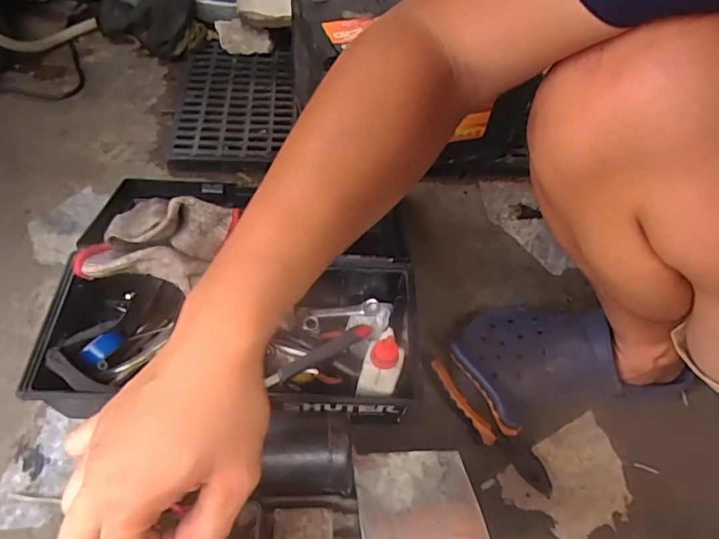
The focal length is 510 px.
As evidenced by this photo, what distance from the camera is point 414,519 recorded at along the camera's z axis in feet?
1.21

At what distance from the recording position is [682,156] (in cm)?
26.0

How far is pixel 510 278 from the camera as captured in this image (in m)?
0.69

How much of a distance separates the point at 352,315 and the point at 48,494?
1.179ft

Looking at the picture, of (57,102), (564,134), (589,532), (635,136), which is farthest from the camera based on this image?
(57,102)

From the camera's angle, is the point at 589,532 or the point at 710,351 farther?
the point at 589,532

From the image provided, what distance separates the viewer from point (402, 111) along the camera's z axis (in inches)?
11.65

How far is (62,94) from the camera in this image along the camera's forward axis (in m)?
0.86

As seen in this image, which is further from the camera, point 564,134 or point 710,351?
point 710,351

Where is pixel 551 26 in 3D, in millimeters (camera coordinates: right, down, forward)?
(99, -125, 263)

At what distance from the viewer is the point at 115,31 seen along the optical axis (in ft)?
2.95

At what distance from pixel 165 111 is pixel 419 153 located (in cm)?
66.0

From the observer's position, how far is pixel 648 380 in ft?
1.84

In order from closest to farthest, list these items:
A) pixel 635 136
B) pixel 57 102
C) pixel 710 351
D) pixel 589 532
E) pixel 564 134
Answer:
1. pixel 635 136
2. pixel 564 134
3. pixel 710 351
4. pixel 589 532
5. pixel 57 102

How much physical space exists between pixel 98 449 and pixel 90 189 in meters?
0.58

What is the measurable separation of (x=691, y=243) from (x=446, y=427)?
0.34 meters

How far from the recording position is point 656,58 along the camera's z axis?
0.25 metres

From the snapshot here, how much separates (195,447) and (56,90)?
0.84m

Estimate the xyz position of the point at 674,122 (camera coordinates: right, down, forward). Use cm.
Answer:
(15.3, -7.2, 25.0)

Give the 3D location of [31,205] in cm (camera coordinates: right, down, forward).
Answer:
(-45.6, -8.8, 71.1)

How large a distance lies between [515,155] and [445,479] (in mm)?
555

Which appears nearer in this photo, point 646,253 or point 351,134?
point 351,134

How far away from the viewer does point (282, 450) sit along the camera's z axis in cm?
36.3
